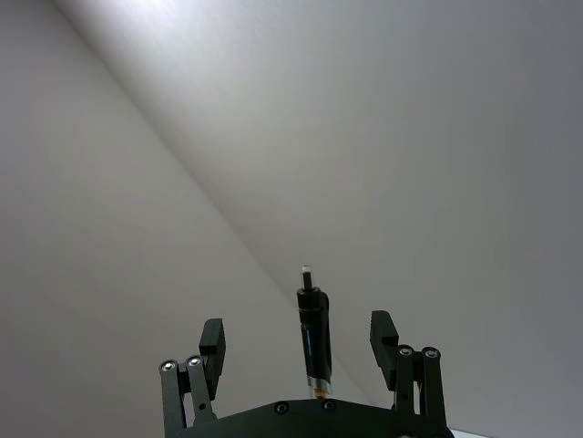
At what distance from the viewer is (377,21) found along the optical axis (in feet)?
1.129

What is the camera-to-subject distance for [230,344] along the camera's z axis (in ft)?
2.821

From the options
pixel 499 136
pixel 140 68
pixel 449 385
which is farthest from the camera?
pixel 140 68

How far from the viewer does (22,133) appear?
0.828 metres

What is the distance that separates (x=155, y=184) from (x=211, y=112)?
320 mm

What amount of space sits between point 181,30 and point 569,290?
0.653 m

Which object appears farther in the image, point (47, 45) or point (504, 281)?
point (47, 45)

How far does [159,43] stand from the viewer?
0.686 meters

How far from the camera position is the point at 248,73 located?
0.550m

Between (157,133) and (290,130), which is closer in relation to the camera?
(290,130)

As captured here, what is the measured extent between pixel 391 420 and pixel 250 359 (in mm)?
822

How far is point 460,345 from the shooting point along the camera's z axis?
49.9cm

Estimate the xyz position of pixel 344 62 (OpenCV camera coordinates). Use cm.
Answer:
(6.2, -17.6, 40.1)

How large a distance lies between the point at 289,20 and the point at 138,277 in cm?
65.3

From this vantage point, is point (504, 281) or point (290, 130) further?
point (290, 130)

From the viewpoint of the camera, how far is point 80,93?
91.3cm

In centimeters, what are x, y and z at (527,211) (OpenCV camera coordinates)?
(22.0, -0.7, 32.8)

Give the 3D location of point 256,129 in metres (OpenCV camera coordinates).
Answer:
(-0.056, -0.153, 0.609)

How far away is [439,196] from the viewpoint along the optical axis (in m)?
0.394

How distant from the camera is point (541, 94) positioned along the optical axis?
10.78 inches

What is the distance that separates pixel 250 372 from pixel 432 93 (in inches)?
29.28

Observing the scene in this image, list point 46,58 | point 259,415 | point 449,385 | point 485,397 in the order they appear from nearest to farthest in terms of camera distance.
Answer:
1. point 259,415
2. point 485,397
3. point 449,385
4. point 46,58

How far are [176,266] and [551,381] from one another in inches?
29.16
